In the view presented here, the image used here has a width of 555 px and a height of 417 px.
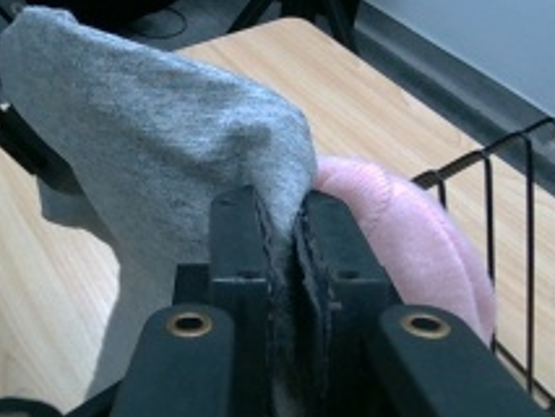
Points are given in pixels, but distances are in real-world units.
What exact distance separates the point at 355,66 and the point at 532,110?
1.066 metres

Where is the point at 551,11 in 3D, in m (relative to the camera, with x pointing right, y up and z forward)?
(0.654, 0.474, 1.411)

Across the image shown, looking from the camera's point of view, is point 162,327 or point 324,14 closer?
point 162,327

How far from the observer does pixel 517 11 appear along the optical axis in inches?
58.14

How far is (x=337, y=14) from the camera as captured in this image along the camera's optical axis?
62.76 inches

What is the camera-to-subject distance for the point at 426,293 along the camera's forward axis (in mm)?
245

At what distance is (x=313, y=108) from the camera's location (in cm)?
60.0

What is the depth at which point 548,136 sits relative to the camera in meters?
1.555

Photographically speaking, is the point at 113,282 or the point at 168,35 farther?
the point at 168,35

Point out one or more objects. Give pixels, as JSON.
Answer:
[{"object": "grey cloth", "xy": [155, 147]}]

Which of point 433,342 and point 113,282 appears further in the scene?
point 113,282

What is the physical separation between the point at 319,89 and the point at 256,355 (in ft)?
1.858

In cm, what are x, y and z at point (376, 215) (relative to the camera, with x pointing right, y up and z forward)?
(4.0, -0.3, 23.6)

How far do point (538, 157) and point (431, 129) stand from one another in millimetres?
1042

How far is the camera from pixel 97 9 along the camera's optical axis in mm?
1531

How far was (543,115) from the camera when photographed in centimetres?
153.5

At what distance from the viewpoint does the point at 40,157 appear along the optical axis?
208 mm

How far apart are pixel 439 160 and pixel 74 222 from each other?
415 millimetres
